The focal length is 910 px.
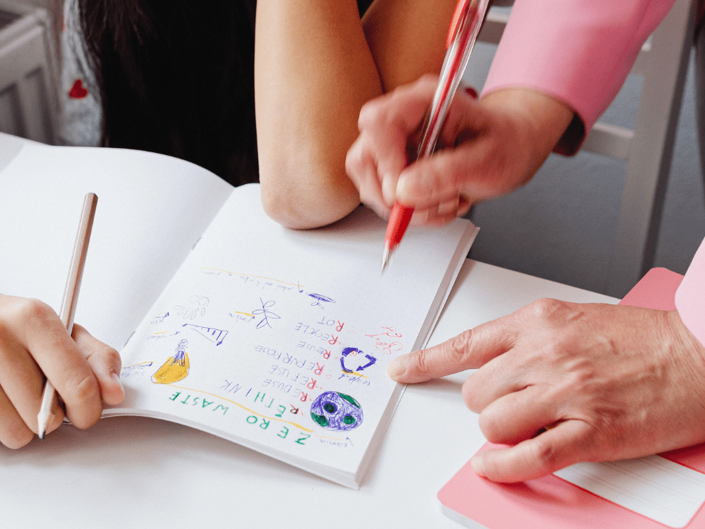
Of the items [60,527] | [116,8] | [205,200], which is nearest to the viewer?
[60,527]

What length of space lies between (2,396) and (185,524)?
0.45 feet

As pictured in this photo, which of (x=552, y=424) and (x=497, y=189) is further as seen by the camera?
(x=497, y=189)

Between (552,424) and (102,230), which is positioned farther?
(102,230)

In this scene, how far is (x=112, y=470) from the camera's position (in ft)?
1.72

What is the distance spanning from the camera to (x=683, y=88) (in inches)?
41.7

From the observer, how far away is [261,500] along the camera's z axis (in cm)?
51

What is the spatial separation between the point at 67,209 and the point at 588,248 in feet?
3.98

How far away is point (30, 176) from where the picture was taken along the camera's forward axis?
735 millimetres

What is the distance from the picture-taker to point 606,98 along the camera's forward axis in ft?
2.44

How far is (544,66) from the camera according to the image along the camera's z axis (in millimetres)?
705

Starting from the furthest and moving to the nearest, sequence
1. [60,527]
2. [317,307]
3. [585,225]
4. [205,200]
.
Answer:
[585,225], [205,200], [317,307], [60,527]

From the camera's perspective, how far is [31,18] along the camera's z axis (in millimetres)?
1177

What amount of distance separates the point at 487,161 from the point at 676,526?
0.91ft

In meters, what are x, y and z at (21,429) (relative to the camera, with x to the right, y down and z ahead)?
(-0.19, 0.09, 0.53)

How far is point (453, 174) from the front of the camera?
2.01ft

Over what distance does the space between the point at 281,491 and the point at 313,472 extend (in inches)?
0.8

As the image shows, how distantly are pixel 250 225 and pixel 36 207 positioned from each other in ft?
0.56

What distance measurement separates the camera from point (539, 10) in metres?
0.72

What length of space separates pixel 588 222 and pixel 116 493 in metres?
1.37

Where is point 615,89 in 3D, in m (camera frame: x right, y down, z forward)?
(0.22, -0.15, 0.76)

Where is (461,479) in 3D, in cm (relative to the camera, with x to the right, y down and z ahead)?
(6, 12, 51)

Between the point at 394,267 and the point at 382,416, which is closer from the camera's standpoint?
the point at 382,416
